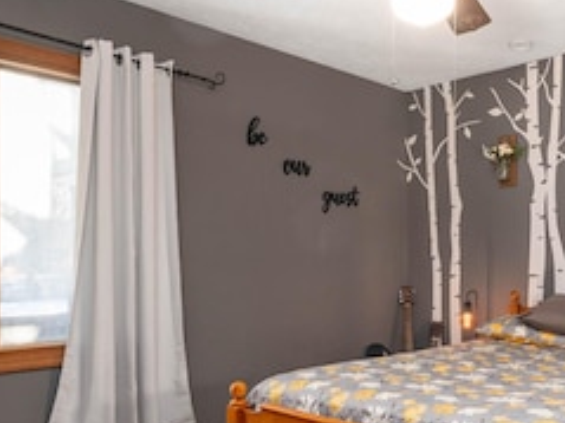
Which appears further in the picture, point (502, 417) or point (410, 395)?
point (410, 395)

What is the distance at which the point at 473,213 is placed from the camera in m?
4.52

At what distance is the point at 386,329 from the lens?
489cm

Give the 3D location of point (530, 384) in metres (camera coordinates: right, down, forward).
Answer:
(1.03, 0.71, 2.42)

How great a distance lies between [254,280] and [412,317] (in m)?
1.45

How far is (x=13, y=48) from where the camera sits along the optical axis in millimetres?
3454

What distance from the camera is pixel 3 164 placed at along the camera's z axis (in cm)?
345

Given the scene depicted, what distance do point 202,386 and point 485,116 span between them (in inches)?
106

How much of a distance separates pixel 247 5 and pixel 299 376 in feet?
6.90

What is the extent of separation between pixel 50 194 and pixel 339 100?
82.2 inches

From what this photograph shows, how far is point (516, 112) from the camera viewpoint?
14.0 ft

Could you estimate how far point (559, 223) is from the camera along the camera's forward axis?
13.0ft

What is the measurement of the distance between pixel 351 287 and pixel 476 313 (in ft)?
3.12

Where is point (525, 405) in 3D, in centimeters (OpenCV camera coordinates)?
(84, 67, 202)

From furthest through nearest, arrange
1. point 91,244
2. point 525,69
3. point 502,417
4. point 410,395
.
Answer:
point 525,69 → point 91,244 → point 410,395 → point 502,417

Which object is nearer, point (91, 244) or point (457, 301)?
point (91, 244)

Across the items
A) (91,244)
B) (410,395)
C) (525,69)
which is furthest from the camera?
(525,69)

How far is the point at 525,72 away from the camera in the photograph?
13.9 ft

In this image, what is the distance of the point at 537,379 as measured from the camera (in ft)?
8.25

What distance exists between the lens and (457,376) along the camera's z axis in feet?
8.63

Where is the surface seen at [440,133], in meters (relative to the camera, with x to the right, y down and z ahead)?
(1.26, -0.60, 4.83)

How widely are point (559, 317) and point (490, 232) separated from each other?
3.67ft

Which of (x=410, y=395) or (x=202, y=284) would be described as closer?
(x=410, y=395)
